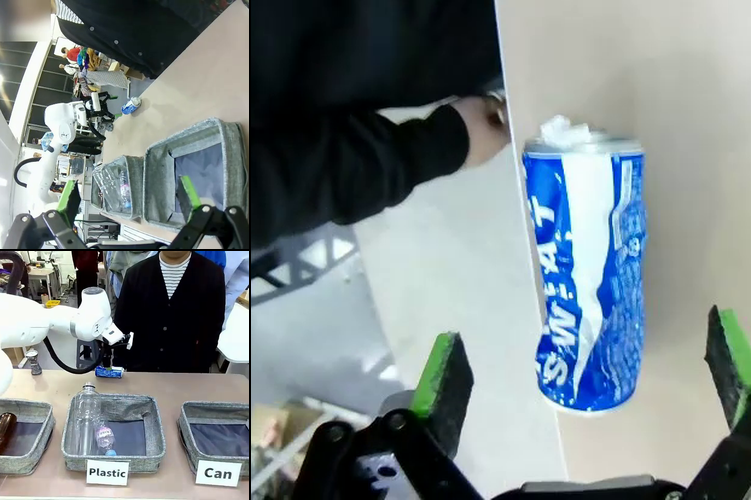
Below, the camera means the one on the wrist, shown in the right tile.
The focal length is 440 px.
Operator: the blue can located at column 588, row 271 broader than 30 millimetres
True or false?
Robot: True.
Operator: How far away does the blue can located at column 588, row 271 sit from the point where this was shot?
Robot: Somewhere near 17 centimetres.
